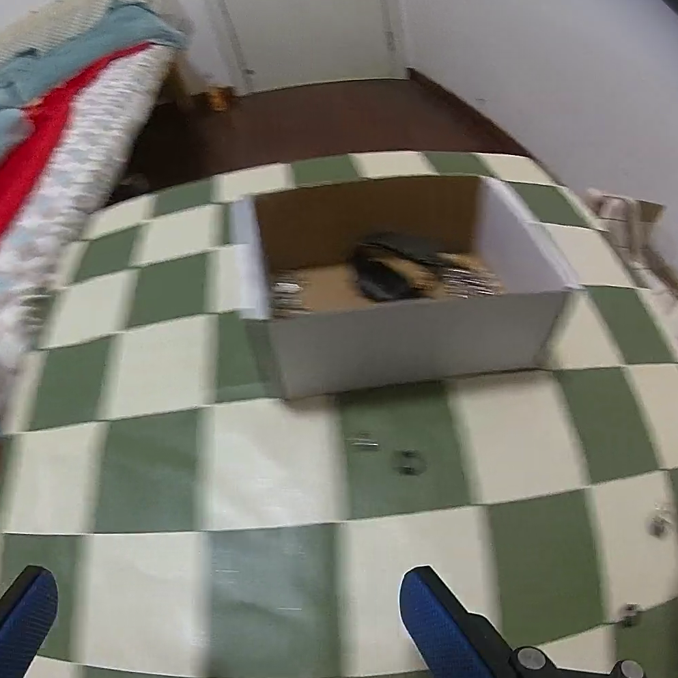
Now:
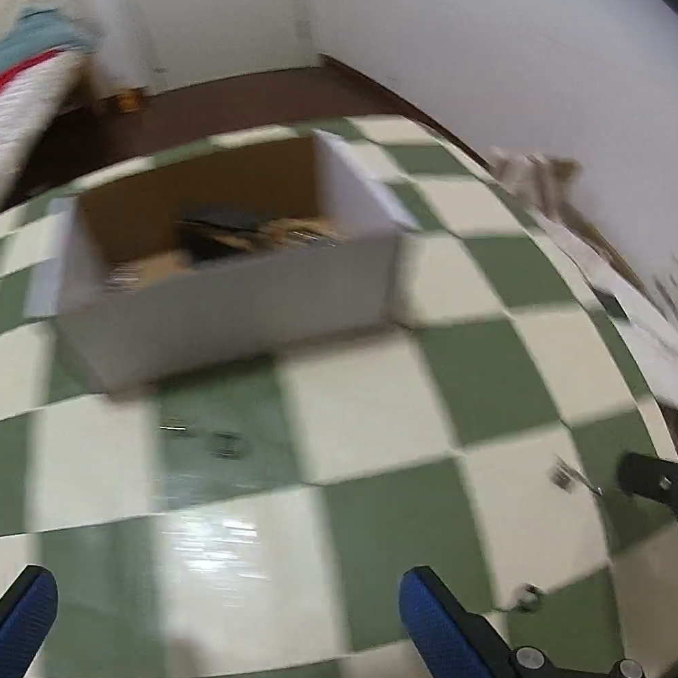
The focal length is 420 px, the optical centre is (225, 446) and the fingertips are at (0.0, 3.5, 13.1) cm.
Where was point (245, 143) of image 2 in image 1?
[412, 173]
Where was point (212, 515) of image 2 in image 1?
[396, 526]
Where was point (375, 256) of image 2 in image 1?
[544, 309]
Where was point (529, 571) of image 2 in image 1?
[633, 591]
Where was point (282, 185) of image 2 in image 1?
[443, 220]
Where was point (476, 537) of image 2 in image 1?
[595, 559]
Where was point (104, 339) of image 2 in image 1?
[302, 350]
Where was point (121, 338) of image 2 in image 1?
[320, 352]
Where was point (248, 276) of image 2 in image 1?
[439, 313]
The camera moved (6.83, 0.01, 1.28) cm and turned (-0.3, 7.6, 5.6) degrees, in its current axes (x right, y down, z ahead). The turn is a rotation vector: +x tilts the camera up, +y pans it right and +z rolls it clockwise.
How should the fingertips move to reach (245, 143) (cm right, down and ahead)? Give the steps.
Match in image 1: (412, 173)
Lens distortion: too large to triangulate
Depth by eye ≈ 21.3 cm
Right of the camera ≈ 1.2 cm
Down from the camera ≈ -19.0 cm
From the fingertips = (right, down, depth) - fingertips = (1.2, -19.0, 21.3) - (0.0, 3.5, 13.1) = (1.2, -22.5, 8.2) cm
If I closed now, would that point be between the fingertips? no
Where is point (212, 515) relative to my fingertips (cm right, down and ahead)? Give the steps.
Match in image 1: (396, 526)
Lens distortion: too large to triangulate
Depth by eye ≈ 19.6 cm
Right of the camera = (x - centre x) * depth / focal length = (212 - 225) * 19.6 / 420 = -0.6 cm
Down from the camera = (y - centre y) * depth / focal length = (515 - 446) * 19.6 / 420 = 3.2 cm
From the fingertips = (right, down, depth) - fingertips = (-0.6, 3.2, 19.6) - (0.0, 3.5, 13.1) = (-0.6, -0.3, 6.5) cm
If I closed now, would that point be between the fingertips? no
